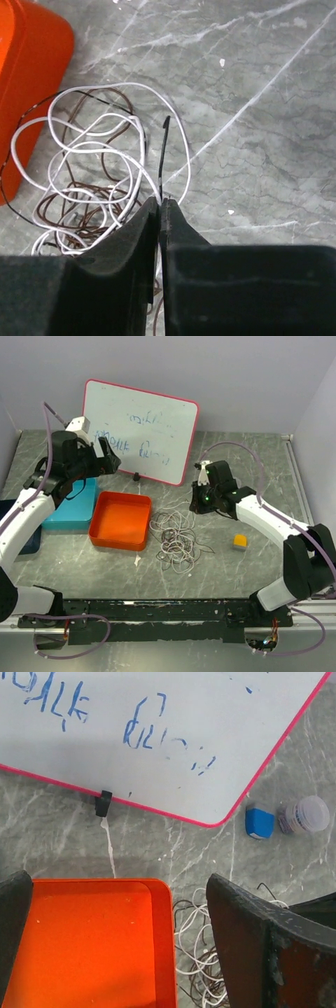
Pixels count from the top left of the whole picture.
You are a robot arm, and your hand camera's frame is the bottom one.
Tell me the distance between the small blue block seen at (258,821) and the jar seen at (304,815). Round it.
About 7 centimetres.
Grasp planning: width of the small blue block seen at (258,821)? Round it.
About 5 centimetres.
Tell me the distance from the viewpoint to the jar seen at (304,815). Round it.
About 48 centimetres.
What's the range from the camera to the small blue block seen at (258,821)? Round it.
About 48 centimetres.
